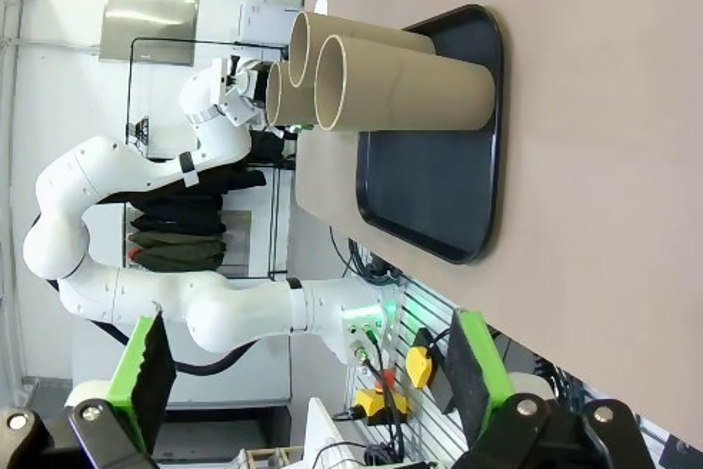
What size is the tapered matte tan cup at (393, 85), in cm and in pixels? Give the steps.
Actual span: about 17.0 cm
Opposite edges: (316, 82), (493, 91)
Span in the image = sqrt((493 - 316)^2 + (91 - 82)^2) = 177 px
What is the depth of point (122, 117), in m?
4.049
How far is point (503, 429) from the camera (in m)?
0.089
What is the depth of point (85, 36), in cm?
384.5
